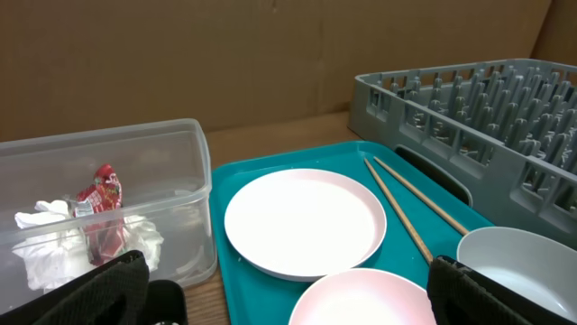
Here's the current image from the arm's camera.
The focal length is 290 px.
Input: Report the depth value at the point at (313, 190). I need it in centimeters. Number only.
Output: 40.8
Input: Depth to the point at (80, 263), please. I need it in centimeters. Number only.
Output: 25.6
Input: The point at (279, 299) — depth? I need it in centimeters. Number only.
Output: 27.3
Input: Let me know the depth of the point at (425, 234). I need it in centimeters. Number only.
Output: 34.1
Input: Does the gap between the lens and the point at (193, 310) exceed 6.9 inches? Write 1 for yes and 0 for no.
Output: 1
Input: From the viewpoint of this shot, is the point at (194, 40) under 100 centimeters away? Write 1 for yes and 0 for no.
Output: 1
